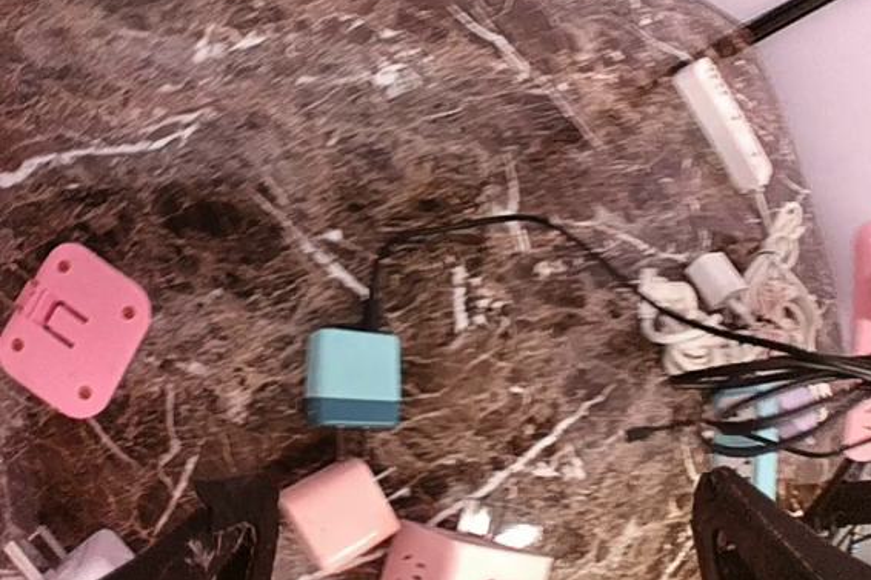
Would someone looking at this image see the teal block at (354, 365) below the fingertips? No
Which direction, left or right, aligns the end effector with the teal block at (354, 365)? Left
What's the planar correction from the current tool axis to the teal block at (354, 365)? Left: 60 mm and down: 63 mm
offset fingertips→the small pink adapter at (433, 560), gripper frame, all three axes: Left: 23 mm, down: 126 mm and forward: 60 mm
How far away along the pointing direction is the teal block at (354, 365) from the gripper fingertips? Approximately 122 mm
